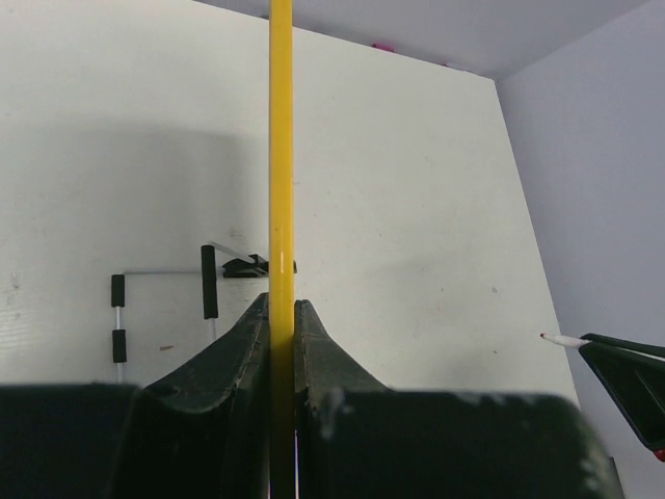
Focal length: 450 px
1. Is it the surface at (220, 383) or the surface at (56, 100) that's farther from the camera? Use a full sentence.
Given the surface at (220, 383) and the surface at (56, 100), the farther one from the lens is the surface at (56, 100).
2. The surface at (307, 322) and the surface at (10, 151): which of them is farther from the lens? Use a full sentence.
Of the surface at (307, 322) and the surface at (10, 151), the one farther from the camera is the surface at (10, 151).
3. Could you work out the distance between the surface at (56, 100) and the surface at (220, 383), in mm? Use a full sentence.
A string stretched from the surface at (56, 100) to the surface at (220, 383) would measure 387 millimetres.
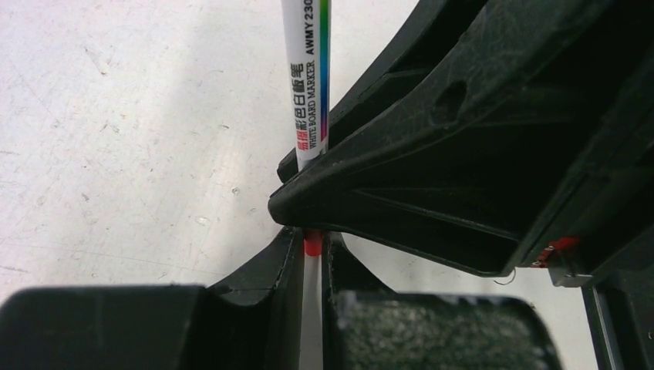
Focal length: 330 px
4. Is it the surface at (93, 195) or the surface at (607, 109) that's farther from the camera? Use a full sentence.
Given the surface at (93, 195) and the surface at (607, 109), the farther one from the lens is the surface at (93, 195).
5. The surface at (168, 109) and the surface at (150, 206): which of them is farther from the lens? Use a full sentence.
Of the surface at (168, 109) and the surface at (150, 206), the one farther from the camera is the surface at (168, 109).
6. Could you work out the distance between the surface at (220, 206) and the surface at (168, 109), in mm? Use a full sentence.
A string stretched from the surface at (220, 206) to the surface at (168, 109) would measure 61 millimetres.
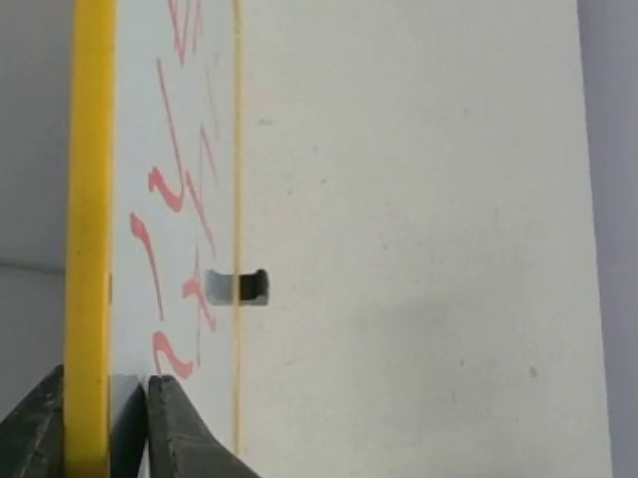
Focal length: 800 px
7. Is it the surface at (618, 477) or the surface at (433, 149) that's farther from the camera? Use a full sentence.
Given the surface at (618, 477) and the surface at (433, 149), the farther one from the lens is the surface at (618, 477).
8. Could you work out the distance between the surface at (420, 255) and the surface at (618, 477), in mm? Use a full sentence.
A string stretched from the surface at (420, 255) to the surface at (618, 477) would measure 468 millimetres.
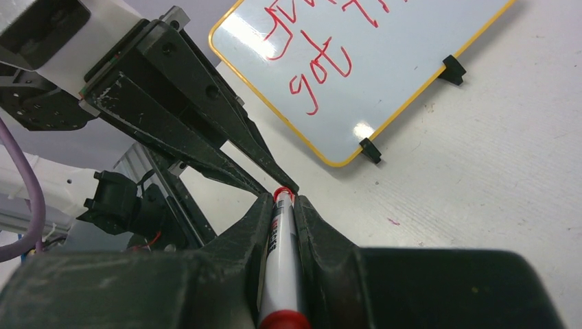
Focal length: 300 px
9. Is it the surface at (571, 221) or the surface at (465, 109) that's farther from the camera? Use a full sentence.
Given the surface at (571, 221) and the surface at (465, 109), the farther one from the lens is the surface at (465, 109).
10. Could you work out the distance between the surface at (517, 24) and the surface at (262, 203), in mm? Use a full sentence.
A string stretched from the surface at (517, 24) to the surface at (262, 203) would measure 460 millimetres.
